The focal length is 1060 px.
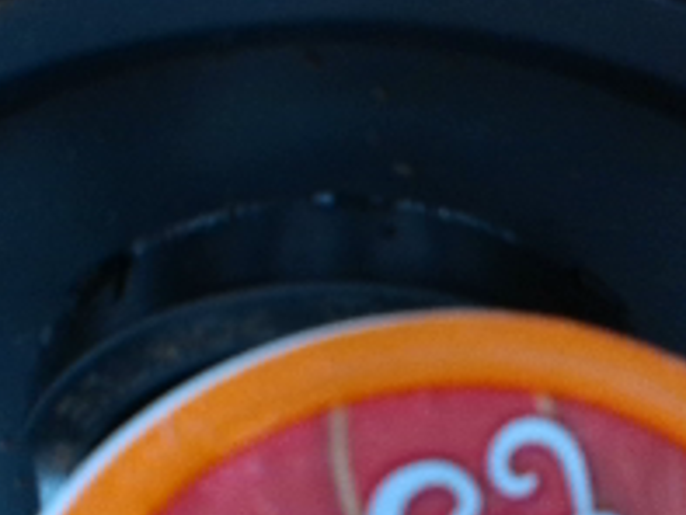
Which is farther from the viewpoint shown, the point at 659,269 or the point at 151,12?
the point at 659,269

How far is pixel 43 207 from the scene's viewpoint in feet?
0.276

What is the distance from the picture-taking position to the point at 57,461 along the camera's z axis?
95 millimetres

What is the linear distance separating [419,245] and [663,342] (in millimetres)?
25

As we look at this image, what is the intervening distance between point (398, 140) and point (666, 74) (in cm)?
2.0

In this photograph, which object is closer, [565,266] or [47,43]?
[47,43]

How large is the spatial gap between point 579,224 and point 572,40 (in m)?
0.021

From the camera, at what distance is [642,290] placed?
8.8cm

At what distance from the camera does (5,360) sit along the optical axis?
0.317 ft

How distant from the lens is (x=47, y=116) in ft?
0.255

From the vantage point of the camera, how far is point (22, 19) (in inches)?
2.57

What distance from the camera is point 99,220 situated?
3.35 inches

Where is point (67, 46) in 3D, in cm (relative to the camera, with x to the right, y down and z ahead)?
(-1.8, -1.3, 6.7)

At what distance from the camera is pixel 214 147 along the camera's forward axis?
0.262ft

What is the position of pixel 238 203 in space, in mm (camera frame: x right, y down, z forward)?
(-8, -4, 84)

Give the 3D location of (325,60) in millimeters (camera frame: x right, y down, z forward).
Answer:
(-1, -14, 74)

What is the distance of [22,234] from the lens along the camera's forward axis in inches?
3.39

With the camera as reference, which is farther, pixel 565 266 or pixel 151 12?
pixel 565 266
